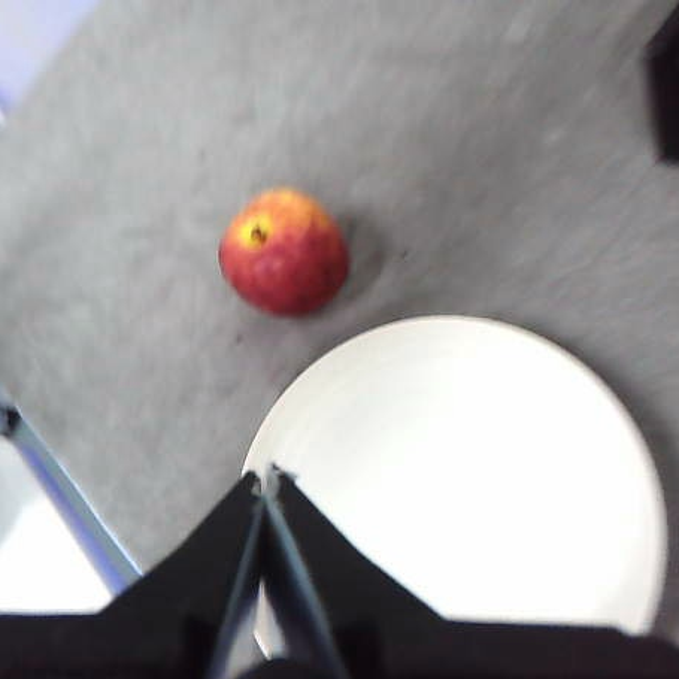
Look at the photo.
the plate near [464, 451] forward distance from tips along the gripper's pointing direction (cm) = 19
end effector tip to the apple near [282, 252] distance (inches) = 10
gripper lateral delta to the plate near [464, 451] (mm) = 98 right
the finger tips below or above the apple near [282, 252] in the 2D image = below
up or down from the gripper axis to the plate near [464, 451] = down
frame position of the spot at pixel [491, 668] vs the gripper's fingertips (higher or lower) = lower
